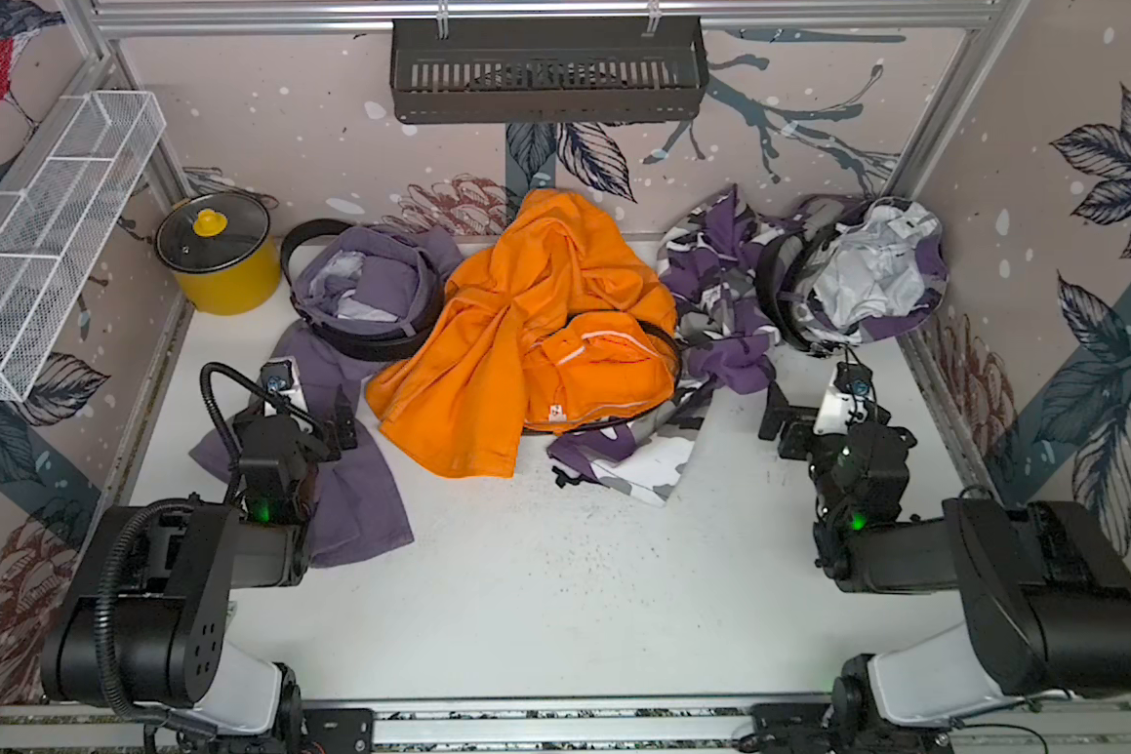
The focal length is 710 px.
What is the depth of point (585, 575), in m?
0.868
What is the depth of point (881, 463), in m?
0.699
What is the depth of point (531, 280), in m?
1.065
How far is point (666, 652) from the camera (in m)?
0.812
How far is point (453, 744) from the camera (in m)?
0.763
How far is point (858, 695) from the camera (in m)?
0.667
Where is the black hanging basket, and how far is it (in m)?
(470, 71), 1.082 m
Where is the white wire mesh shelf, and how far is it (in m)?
(30, 252), 0.791 m
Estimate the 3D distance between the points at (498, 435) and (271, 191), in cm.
59.5
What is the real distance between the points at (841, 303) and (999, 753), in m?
0.585
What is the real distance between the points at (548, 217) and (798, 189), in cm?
44.8
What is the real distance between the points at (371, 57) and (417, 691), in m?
0.823
